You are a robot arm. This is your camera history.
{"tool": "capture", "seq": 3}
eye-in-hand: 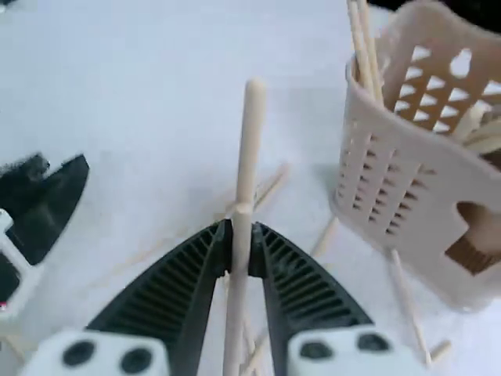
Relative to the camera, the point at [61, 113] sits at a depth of 43 cm.
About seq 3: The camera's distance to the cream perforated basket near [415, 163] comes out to 19 cm.
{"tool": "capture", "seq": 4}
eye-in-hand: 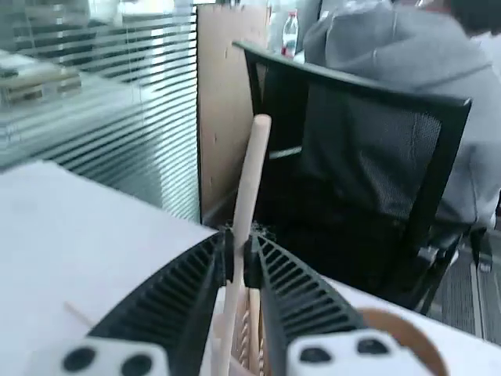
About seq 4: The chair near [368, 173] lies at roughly 72 cm from the camera.
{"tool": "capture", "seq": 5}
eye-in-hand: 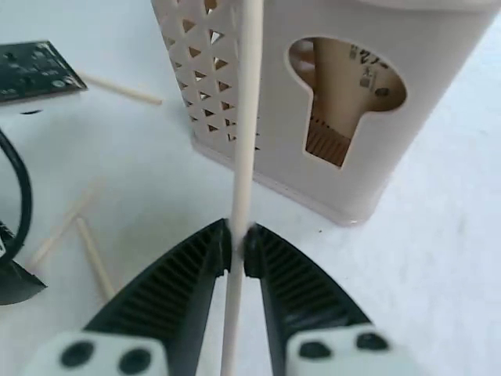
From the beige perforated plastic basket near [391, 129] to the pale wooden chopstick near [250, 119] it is 7 cm.
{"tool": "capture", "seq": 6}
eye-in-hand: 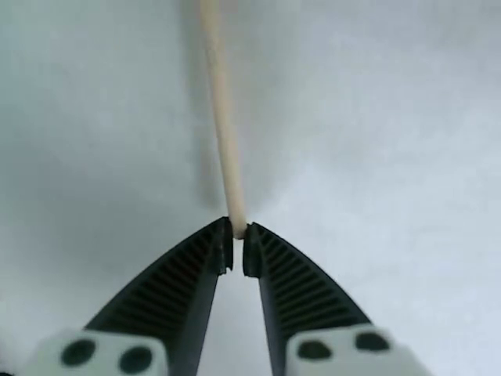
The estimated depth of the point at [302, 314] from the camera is 9 cm.
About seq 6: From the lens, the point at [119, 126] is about 12 cm away.
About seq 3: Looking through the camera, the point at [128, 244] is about 34 cm away.
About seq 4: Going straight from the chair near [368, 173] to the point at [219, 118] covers 54 cm.
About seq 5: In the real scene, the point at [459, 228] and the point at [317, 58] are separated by 16 cm, point to point.
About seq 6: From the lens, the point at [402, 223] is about 13 cm away.
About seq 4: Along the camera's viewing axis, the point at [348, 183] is 76 cm out.
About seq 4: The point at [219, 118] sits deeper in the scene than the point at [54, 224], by 55 cm.
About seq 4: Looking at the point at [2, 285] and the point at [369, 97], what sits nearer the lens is the point at [2, 285].
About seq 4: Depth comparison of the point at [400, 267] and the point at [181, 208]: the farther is the point at [181, 208].
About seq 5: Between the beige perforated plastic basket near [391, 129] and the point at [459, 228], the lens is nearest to the beige perforated plastic basket near [391, 129].
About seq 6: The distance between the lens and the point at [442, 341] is 16 cm.
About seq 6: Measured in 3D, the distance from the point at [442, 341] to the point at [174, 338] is 13 cm.
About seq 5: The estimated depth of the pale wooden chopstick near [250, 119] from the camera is 12 cm.
